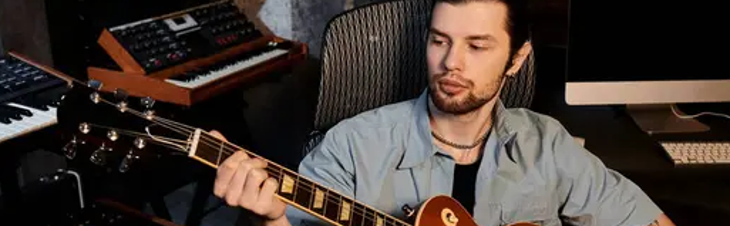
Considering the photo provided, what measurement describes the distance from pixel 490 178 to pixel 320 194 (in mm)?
452

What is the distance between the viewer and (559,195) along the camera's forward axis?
1.75 meters

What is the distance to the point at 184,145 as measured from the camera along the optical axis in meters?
1.19

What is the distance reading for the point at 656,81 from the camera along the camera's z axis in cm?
215

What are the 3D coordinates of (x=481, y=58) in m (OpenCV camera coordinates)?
(0.21, -0.10, 1.59)

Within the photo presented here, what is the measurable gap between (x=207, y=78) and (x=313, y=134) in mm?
743

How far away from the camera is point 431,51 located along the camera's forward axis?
1595mm

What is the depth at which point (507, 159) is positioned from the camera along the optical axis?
5.62 feet

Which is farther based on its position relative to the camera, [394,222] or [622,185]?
[622,185]

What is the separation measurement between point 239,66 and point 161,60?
25 cm

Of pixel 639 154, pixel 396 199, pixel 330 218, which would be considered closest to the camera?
pixel 330 218

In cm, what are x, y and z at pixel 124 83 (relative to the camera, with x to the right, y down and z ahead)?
(-69, -9, 246)

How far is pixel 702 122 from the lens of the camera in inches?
89.6

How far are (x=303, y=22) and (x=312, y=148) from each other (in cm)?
148

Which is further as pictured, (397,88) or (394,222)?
(397,88)

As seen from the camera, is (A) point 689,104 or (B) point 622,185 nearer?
(B) point 622,185

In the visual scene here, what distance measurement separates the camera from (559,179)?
174 centimetres

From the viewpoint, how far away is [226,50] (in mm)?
2743

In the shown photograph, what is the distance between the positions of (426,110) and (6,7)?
1416 millimetres

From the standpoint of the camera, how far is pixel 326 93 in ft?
6.15

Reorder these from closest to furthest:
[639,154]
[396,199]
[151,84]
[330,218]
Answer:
[330,218] → [396,199] → [639,154] → [151,84]

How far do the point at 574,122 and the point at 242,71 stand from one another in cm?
99

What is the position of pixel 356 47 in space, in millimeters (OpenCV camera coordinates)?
(-19, -143, 1880)
